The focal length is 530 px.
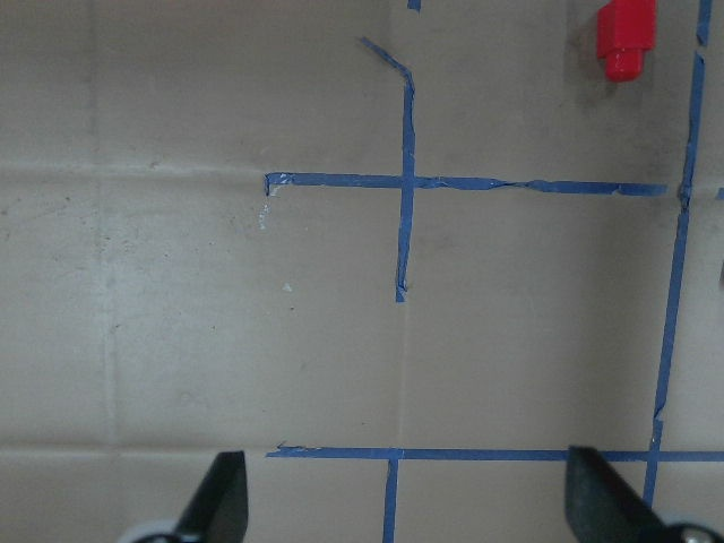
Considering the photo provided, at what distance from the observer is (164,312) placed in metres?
0.446

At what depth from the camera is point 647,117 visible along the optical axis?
43.6cm

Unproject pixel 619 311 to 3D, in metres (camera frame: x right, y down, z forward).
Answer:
(0.223, 0.035, 0.460)

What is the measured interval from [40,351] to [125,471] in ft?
0.420

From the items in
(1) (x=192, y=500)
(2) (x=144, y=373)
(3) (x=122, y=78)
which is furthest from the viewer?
(2) (x=144, y=373)

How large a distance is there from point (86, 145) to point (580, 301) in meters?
0.433

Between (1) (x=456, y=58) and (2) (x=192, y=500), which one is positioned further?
(1) (x=456, y=58)

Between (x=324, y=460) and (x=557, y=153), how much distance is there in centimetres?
33.4

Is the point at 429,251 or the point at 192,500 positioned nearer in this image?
the point at 192,500

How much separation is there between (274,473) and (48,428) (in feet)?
0.658

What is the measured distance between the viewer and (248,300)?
17.59 inches

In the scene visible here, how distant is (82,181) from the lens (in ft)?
1.401

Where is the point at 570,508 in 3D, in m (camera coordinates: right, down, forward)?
(0.056, 0.064, 0.142)

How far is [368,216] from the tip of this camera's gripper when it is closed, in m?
0.299

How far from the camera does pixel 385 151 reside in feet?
1.419

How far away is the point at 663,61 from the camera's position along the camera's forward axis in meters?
0.430

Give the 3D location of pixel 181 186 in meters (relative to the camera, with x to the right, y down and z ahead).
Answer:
(-0.150, -0.070, 0.431)

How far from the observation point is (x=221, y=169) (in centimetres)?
43.0

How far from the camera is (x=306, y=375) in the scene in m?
0.458

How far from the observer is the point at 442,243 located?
1.462 ft

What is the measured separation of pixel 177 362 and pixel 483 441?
0.917 feet

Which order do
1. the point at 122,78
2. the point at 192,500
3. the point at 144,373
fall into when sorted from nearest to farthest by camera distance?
the point at 192,500 → the point at 122,78 → the point at 144,373

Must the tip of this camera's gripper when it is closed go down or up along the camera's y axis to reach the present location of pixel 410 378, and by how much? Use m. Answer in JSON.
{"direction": "down", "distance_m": 0.036}

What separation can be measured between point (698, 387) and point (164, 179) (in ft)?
1.643

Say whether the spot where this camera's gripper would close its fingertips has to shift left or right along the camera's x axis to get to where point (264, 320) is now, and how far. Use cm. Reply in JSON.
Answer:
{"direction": "left", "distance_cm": 9.7}

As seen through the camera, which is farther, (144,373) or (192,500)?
(144,373)

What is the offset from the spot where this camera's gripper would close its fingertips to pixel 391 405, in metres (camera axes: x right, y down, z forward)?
(0.013, 0.061, 0.305)
